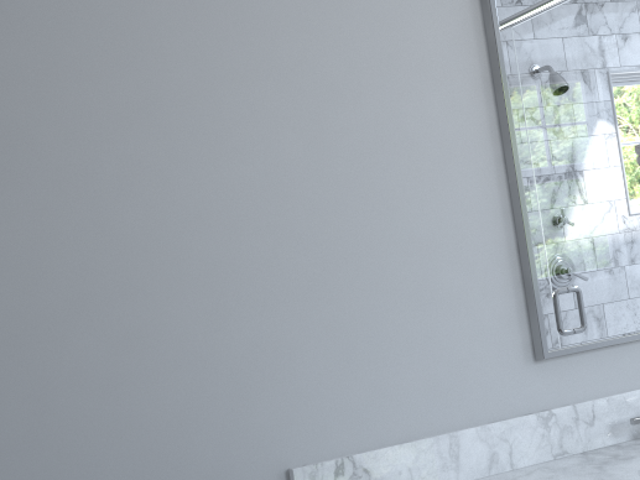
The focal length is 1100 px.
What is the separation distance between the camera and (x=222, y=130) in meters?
2.18

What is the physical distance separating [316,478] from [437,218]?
0.61 meters

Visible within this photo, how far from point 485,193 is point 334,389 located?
1.82 feet

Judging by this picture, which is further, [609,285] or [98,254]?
[609,285]

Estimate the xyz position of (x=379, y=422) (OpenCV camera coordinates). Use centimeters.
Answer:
(12, 38, 226)

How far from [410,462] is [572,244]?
2.04 feet

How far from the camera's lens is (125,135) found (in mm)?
2101

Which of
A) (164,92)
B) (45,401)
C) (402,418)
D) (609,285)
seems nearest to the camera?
(45,401)

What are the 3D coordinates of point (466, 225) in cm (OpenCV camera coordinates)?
(32, -3, 238)

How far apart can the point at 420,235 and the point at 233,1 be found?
62 cm

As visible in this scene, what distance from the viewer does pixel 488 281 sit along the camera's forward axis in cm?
239

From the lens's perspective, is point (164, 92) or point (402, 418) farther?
point (402, 418)

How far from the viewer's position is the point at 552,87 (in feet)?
8.10

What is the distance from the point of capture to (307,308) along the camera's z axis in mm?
2217

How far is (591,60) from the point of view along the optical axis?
99.2 inches

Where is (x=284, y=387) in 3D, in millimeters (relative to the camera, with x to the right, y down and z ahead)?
(-71, 295, 2182)

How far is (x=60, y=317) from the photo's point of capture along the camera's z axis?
2022 mm

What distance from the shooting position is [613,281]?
2490 millimetres

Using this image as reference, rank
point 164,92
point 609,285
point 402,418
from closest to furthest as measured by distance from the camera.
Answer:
1. point 164,92
2. point 402,418
3. point 609,285

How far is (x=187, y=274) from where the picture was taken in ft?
6.97

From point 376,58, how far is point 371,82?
0.17ft

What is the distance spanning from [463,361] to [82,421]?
82 centimetres
